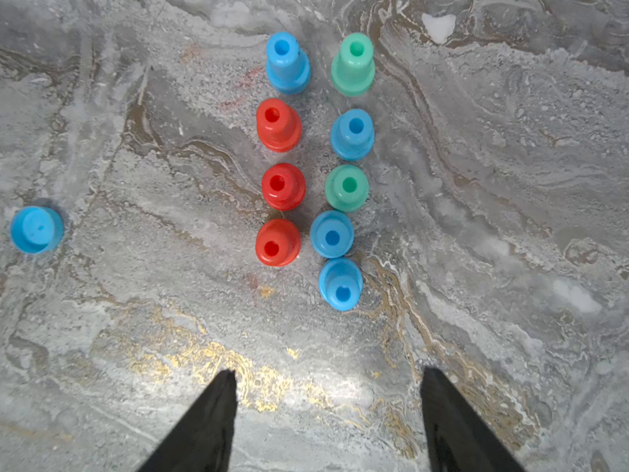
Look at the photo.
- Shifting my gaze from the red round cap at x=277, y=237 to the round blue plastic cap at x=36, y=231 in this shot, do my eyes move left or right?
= left
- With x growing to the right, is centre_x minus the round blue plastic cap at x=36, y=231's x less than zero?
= no
